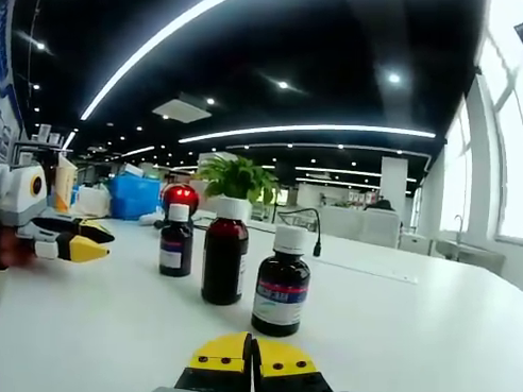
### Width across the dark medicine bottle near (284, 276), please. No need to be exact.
About 4 centimetres

